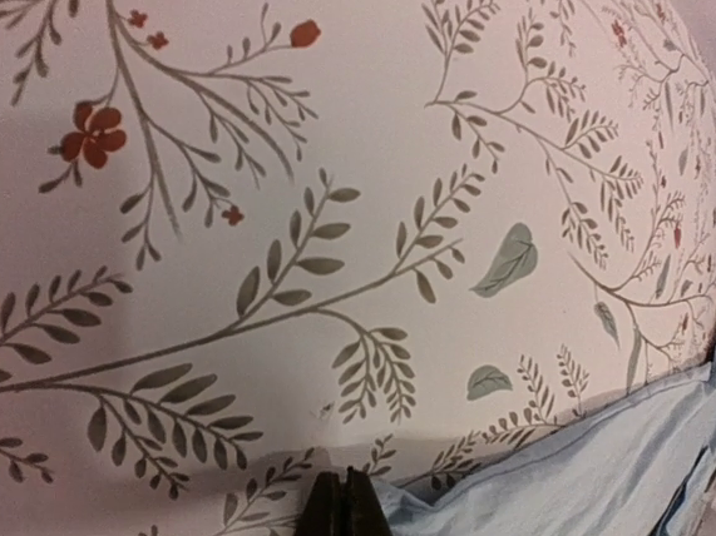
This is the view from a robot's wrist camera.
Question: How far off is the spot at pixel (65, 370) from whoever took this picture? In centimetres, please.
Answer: 6.9 centimetres.

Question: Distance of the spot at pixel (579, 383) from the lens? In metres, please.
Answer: 0.162 metres.

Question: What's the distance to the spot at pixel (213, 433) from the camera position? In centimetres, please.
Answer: 8.6 centimetres.

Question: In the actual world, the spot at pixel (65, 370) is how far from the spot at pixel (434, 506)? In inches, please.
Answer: 4.4 inches.

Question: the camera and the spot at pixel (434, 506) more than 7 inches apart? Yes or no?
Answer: No.

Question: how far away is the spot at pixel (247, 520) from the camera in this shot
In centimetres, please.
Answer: 9.2 centimetres.

